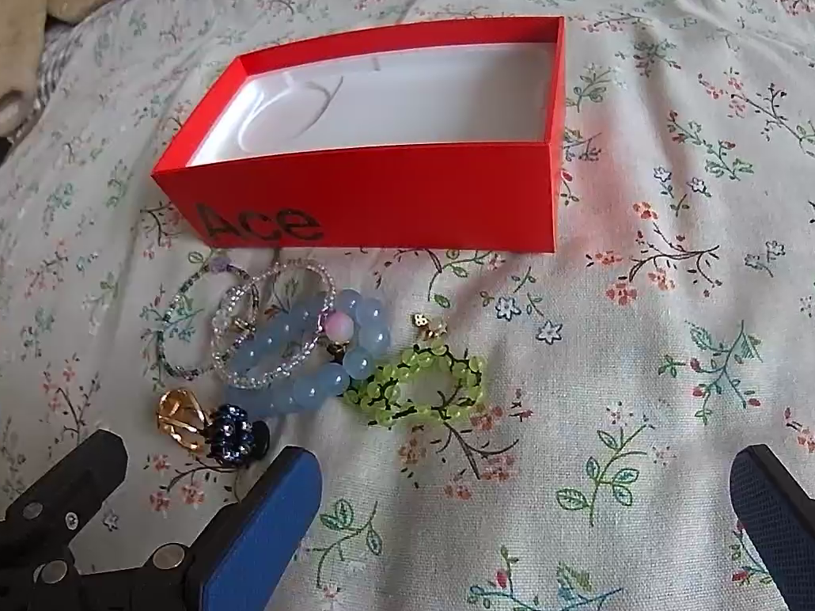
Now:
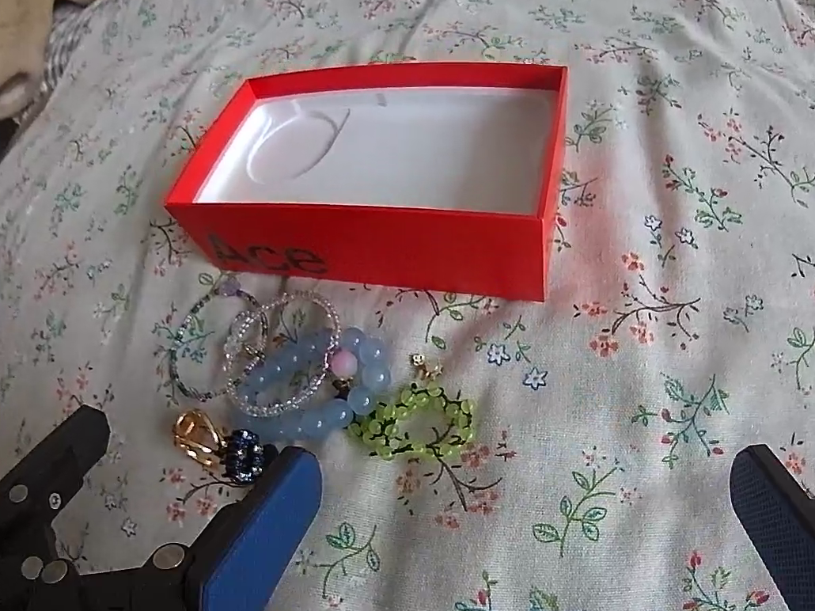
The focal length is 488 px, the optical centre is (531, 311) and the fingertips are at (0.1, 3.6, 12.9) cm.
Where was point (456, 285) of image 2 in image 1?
[459, 240]
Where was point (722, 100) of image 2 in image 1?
[721, 60]
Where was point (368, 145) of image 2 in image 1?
[362, 108]
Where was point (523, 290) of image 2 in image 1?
[531, 240]
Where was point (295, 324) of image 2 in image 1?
[287, 294]
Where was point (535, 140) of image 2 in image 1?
[535, 86]
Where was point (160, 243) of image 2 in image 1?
[149, 227]
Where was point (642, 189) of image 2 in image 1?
[649, 143]
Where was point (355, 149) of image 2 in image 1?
[349, 112]
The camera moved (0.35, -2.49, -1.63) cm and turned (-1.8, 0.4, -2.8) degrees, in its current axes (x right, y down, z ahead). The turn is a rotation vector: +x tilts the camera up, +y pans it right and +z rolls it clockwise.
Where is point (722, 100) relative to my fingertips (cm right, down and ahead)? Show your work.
Same point in image 1: (721, 60)
Lens distortion: too large to triangulate
Estimated depth ≈ 26.8 cm
Right of the camera ≈ 12.0 cm
Down from the camera ≈ -13.2 cm
Offset = (right, down, depth) − fingertips = (12.0, -13.2, 26.8) − (0.1, 3.6, 12.9) = (11.9, -16.8, 13.9) cm
Would closing now pinch that exact spot? no
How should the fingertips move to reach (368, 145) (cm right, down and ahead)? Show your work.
Same point in image 1: (362, 108)
Lens distortion: too large to triangulate
Estimated depth ≈ 21.0 cm
Right of the camera ≈ -7.6 cm
Down from the camera ≈ -7.8 cm
Offset = (right, down, depth) − fingertips = (-7.6, -7.8, 21.0) − (0.1, 3.6, 12.9) = (-7.7, -11.4, 8.1) cm
Would closing now pinch that exact spot? no
